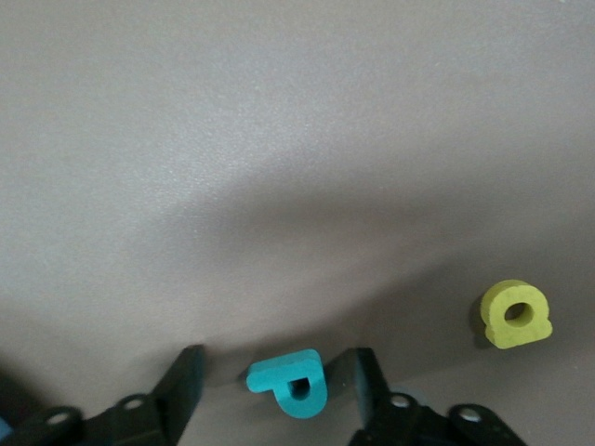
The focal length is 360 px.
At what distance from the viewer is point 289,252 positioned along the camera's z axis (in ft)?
0.483

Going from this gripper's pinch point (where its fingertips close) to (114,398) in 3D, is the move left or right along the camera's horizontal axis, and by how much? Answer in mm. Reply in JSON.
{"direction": "left", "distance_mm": 70}

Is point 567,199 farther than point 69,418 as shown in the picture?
Yes

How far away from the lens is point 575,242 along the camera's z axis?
0.147 m

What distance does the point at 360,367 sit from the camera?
140mm

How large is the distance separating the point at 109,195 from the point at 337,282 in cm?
9.9

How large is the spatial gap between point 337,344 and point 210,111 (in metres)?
0.108

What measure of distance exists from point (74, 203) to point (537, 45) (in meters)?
0.192

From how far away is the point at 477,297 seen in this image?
0.150 meters

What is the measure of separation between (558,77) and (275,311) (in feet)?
0.476

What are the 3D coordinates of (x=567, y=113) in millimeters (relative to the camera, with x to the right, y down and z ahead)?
(105, -45, 140)

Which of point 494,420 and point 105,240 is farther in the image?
point 105,240

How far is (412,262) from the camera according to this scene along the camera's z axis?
14.8cm

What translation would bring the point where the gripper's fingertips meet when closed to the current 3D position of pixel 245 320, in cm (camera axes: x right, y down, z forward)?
(-1.2, -2.3, -1.4)

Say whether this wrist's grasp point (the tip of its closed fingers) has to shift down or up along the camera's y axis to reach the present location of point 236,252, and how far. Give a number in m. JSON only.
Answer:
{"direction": "up", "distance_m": 0.052}

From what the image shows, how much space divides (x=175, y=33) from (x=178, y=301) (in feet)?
0.346

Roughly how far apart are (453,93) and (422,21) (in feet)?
0.096

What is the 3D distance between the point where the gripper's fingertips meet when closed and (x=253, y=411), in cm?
2.2

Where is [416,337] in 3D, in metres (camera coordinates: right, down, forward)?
(0.049, 0.047, 0.152)

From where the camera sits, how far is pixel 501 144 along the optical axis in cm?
14.2

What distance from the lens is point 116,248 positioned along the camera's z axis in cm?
14.7

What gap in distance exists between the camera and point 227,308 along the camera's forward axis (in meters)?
0.150

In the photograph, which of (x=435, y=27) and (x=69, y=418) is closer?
(x=69, y=418)

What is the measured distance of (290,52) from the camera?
137 millimetres

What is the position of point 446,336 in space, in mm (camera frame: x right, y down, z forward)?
(62, 47, 152)
